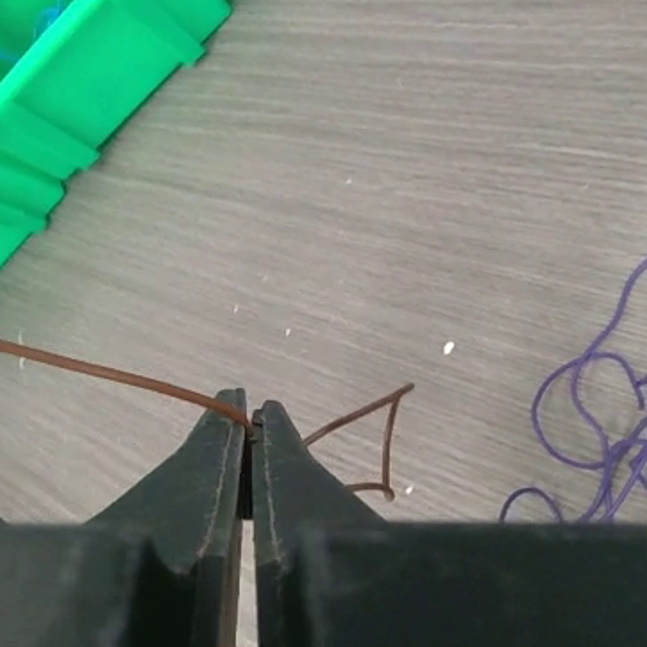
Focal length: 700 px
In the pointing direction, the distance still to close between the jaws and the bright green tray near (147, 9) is 27.4 centimetres.
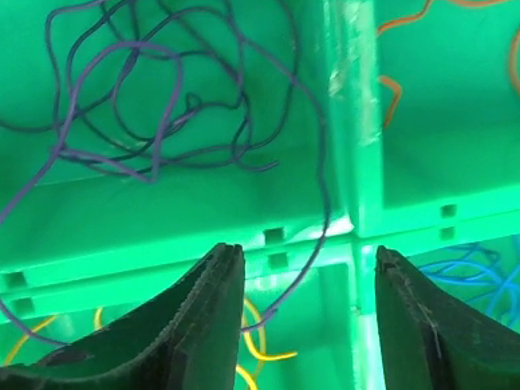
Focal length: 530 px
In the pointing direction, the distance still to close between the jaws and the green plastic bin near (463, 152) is 8.1 centimetres.
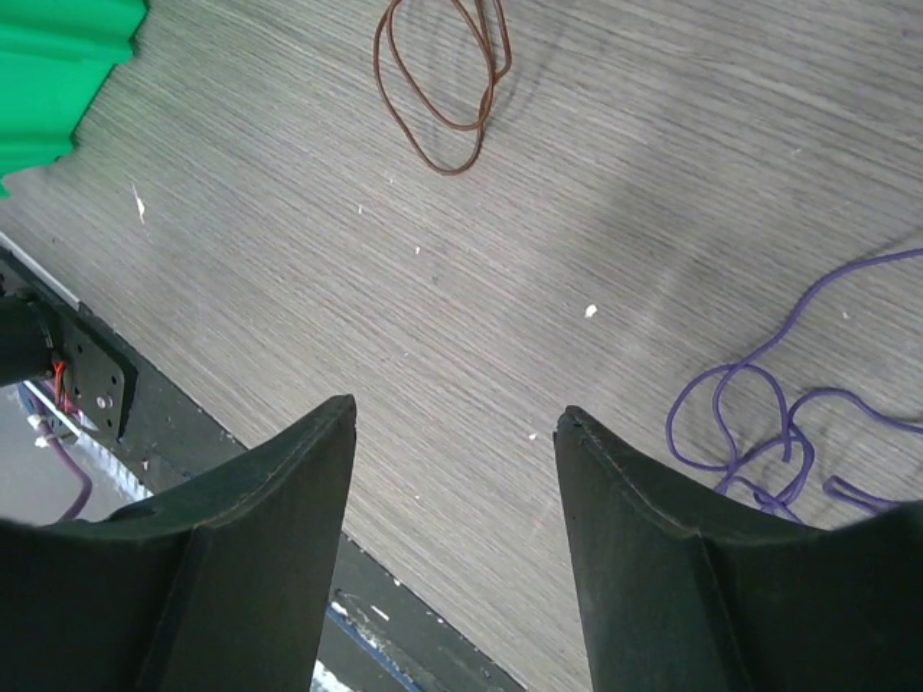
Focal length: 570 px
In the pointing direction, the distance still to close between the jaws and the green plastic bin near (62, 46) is 19.9 centimetres.
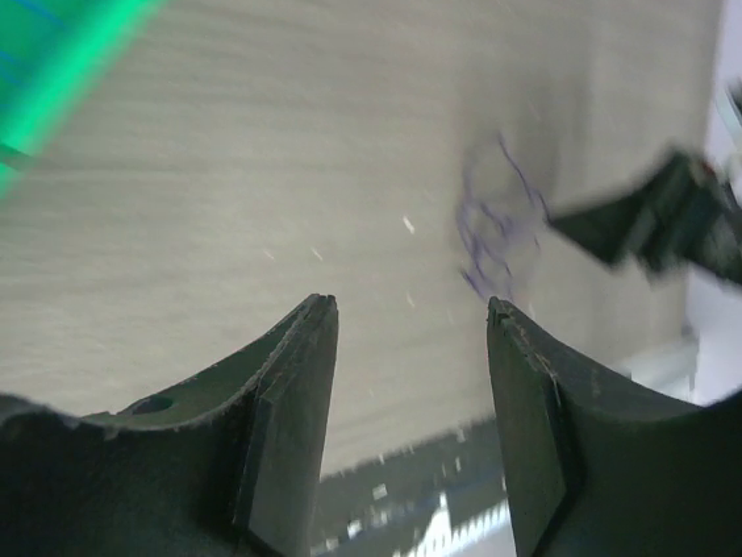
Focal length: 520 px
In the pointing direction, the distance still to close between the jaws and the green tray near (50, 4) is 15.0 centimetres.
